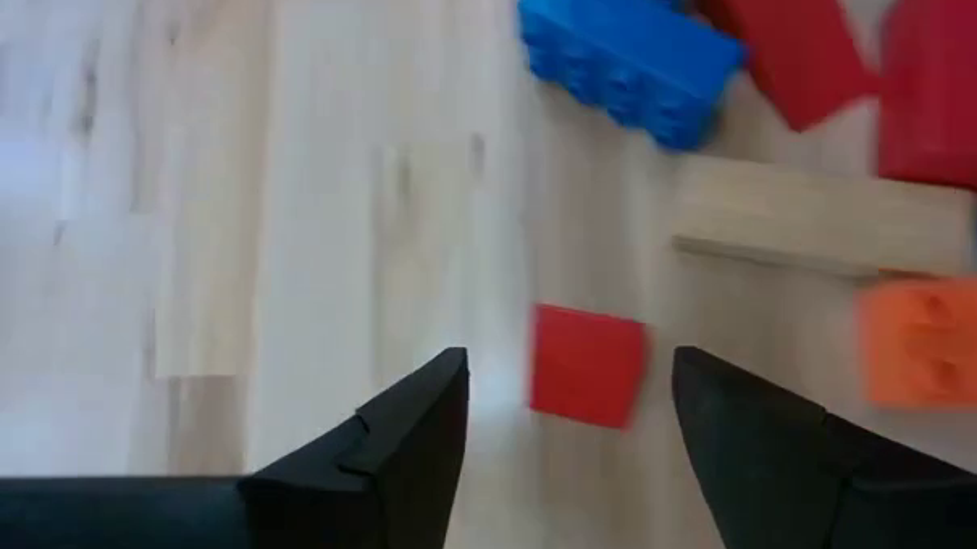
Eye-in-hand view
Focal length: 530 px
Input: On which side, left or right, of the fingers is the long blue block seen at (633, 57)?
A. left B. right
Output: B
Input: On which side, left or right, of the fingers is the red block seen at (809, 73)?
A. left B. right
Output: B
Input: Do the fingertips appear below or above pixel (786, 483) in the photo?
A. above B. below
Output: A
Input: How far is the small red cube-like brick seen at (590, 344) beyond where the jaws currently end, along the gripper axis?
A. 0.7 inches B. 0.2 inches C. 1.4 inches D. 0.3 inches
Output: C
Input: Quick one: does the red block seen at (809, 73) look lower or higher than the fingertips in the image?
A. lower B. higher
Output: B
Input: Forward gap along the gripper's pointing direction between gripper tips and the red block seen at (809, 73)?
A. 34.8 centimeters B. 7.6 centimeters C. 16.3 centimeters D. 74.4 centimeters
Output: B
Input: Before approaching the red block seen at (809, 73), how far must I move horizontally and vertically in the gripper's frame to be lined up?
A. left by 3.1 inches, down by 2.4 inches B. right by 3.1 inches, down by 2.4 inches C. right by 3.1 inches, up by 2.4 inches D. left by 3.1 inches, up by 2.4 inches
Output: C
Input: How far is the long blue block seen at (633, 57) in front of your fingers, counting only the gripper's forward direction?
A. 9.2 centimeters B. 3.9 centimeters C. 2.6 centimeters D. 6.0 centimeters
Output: D
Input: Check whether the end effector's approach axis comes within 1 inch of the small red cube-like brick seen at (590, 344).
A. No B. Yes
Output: B
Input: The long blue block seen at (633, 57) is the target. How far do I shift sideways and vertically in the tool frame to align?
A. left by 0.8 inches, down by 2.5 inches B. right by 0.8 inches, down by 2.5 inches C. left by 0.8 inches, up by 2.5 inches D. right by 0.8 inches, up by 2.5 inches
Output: D
